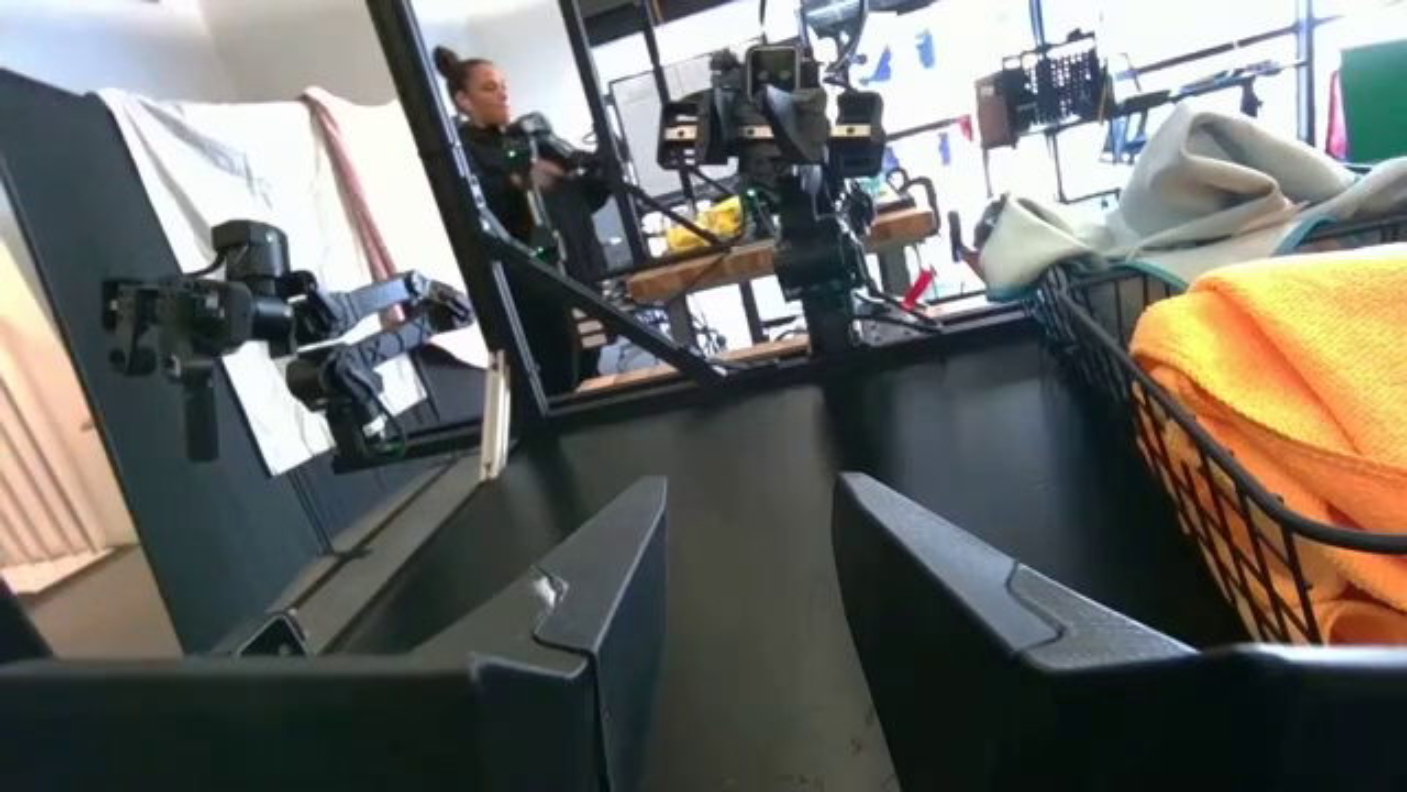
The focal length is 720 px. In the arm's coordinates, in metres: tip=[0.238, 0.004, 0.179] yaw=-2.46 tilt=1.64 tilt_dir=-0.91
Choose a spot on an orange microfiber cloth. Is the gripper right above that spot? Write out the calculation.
Orange microfiber cloth: at (1271, 350)
Going straight down, the gripper lands: below the picture
Offset right in the picture ~ 0.188 m
Offset up in the picture ~ 0.152 m
Picture right, in the arm's axes = (cos(yaw), sin(yaw)) = (cos(-2.46), sin(-2.46)) = (-0.777, -0.630)
Picture up, in the arm's axes = (-sin(yaw), cos(yaw)) = (0.630, -0.777)
Move = offset right * picture right + offset up * picture up = 0.188 * (-0.777, -0.630) + 0.152 * (0.630, -0.777) = (-0.050, -0.237) m
Goal = tip + move = (0.238, 0.004) + (-0.050, -0.237) = (0.188, -0.233) m
Distance to move = sqrt((-0.050)**2 + (-0.237)**2) = 0.242 m
Lined up (within 0.02 m)? 0.242 >= 0.02, so no
